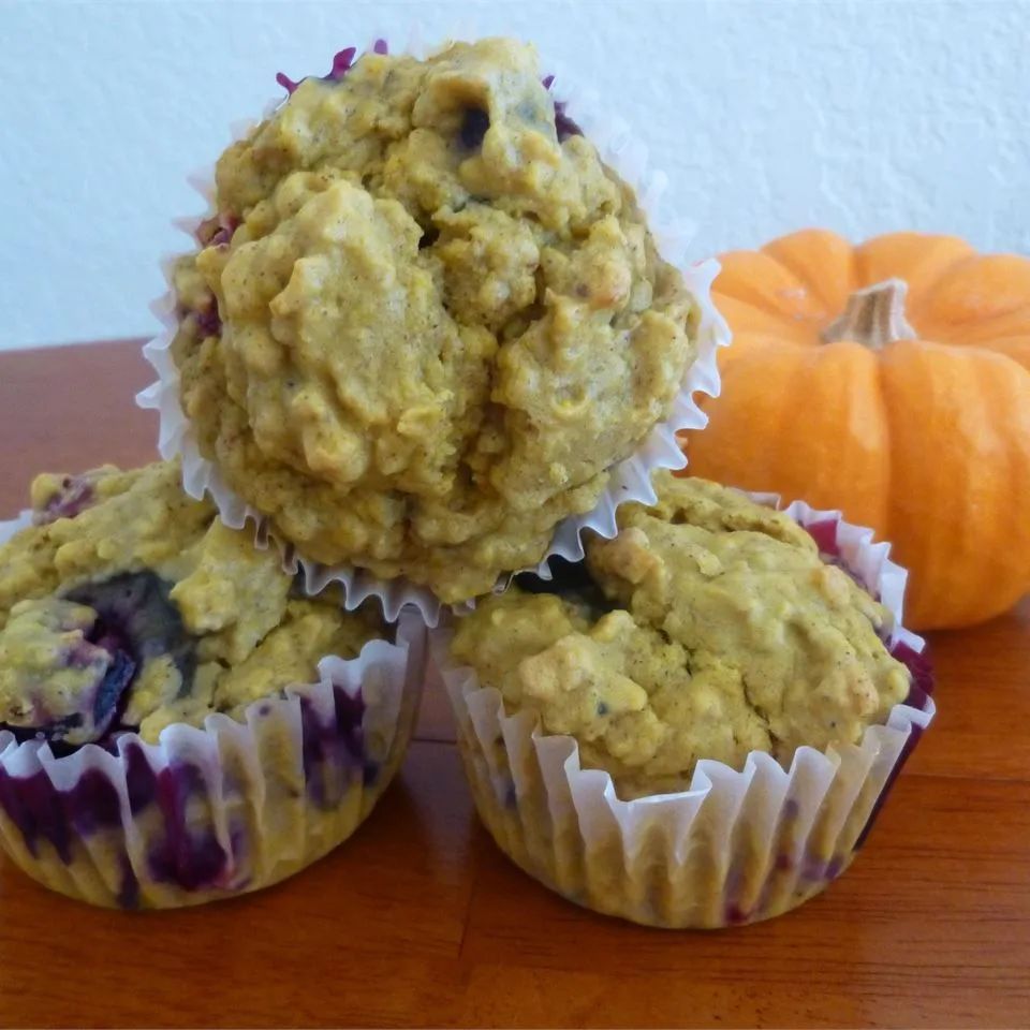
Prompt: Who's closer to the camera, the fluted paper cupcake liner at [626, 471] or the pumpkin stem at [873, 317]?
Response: fluted paper cupcake liner

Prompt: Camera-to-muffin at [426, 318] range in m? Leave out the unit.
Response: 0.201

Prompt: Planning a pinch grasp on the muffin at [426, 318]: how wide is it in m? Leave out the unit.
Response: 0.062

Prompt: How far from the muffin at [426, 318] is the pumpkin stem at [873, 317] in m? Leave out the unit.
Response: 0.108

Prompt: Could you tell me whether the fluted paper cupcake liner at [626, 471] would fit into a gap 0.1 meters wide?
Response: Yes.

